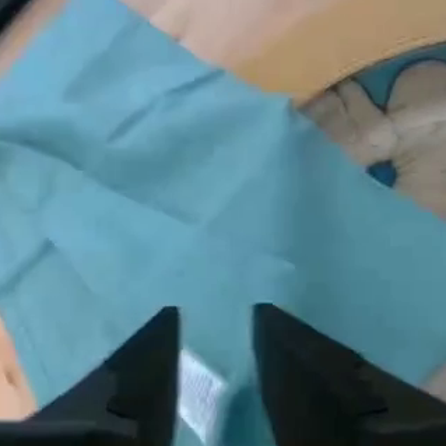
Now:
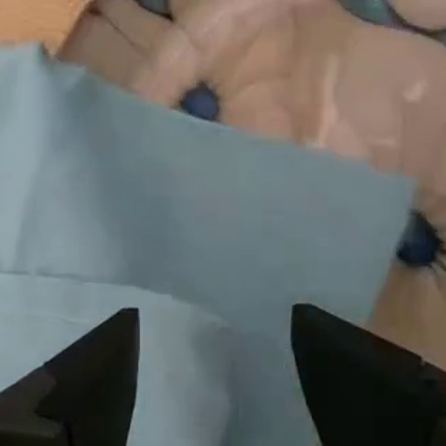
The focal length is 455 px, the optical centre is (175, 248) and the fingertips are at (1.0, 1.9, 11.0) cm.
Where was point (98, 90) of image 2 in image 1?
[318, 140]
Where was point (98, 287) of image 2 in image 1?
[262, 256]
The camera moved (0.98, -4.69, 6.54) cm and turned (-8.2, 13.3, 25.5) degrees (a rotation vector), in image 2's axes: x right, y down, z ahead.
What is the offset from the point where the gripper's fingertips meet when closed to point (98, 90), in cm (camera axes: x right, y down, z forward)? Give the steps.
In image 1: (318, 140)
Lens distortion: small
With the camera's turn undone = (318, 140) rotated by (8.2, -13.3, -25.5) degrees = (140, 45)
Shift in y = 45 - 90 = -45 px
Pixels from centre = 45 - 248 = -203 px
Depth = (focal length * move down - pixels from centre * move ahead) / shift = (455 * (-4.69) - (-203) * 6.54) / (-45) = (-2133.95 - (-1327.62)) / (-45) = -806.33 / (-45) = 17.9 cm
Right of the camera = (x - centre x) * depth / focal length = (98 - 175) * 17.9 / 455 = -3.0 cm
Down from the camera = (y - centre y) * depth / focal length = (90 - 248) * 17.9 / 455 = -6.2 cm
From the fingertips = (right, down, depth) - fingertips = (-3.0, -6.2, 17.9) - (1.0, 1.9, 11.0) = (-4.0, -8.1, 6.9) cm
If I closed now, would that point be between the fingertips? no
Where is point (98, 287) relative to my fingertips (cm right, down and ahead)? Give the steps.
In image 1: (262, 256)
Lens distortion: small
With the camera's turn undone = (262, 256) rotated by (8.2, -13.3, -25.5) degrees = (140, 178)
Shift in y = 178 - 287 = -109 px
Pixels from centre = 178 - 248 = -70 px
Depth = (focal length * move down - pixels from centre * move ahead) / shift = (455 * (-4.69) - (-70) * 6.54) / (-109) = (-2133.95 - (-457.8)) / (-109) = -1676.15 / (-109) = 15.4 cm
Right of the camera = (x - centre x) * depth / focal length = (98 - 175) * 15.4 / 455 = -2.6 cm
Down from the camera = (y - centre y) * depth / focal length = (287 - 248) * 15.4 / 455 = 1.3 cm
From the fingertips = (right, down, depth) - fingertips = (-2.6, 1.3, 15.4) - (1.0, 1.9, 11.0) = (-3.6, -0.6, 4.4) cm
If I closed now, would that point be between the fingertips? no
